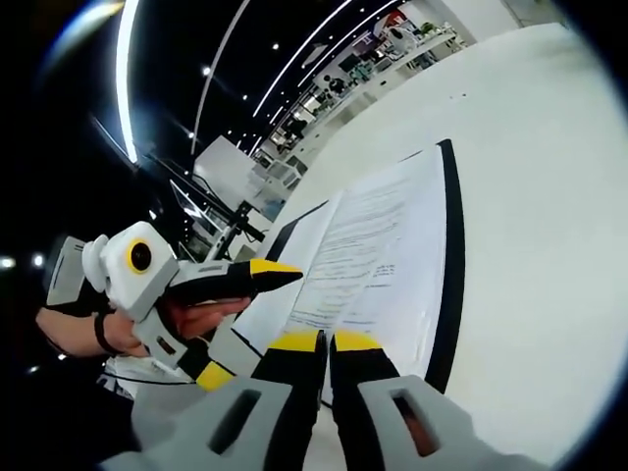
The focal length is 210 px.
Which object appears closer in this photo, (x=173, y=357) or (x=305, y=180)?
(x=173, y=357)

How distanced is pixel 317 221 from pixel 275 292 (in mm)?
153

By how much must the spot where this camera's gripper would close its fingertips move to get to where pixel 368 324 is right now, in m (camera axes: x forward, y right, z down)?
(0.025, 0.032, 0.004)

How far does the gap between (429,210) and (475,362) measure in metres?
0.140

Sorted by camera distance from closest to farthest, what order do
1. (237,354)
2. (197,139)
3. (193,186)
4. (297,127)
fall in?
(237,354), (193,186), (197,139), (297,127)

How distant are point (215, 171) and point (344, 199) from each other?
15.283 feet

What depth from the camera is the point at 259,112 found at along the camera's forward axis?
467.2 cm

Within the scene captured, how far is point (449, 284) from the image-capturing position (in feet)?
0.406

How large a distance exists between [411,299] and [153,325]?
0.204 m

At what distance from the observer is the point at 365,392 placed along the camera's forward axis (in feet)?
0.171

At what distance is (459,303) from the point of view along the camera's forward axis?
110 millimetres

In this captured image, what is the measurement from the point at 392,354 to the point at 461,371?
4.9cm

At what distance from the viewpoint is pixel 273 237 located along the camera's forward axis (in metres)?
0.622

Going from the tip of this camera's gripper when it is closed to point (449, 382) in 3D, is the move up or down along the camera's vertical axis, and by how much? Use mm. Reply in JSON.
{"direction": "down", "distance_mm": 21}

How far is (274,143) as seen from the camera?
201.62 inches

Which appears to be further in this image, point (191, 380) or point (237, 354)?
point (237, 354)

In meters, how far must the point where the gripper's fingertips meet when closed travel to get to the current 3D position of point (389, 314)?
0.049

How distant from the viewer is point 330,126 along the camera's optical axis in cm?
246.6

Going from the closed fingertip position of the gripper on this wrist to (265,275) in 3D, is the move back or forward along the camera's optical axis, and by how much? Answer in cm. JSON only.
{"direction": "forward", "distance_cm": 5.2}

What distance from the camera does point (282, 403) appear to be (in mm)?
46

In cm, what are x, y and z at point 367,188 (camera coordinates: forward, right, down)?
(30.0, 6.8, -7.7)

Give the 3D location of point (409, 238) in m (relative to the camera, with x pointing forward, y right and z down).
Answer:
(0.176, 0.079, -0.001)

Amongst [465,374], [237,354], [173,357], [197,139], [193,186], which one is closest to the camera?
[465,374]

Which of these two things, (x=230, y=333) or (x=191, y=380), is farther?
(x=230, y=333)

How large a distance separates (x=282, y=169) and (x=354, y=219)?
3.291 m

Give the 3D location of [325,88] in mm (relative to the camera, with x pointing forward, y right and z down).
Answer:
(4557, 89, -4121)

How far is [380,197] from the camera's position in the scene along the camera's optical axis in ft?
0.850
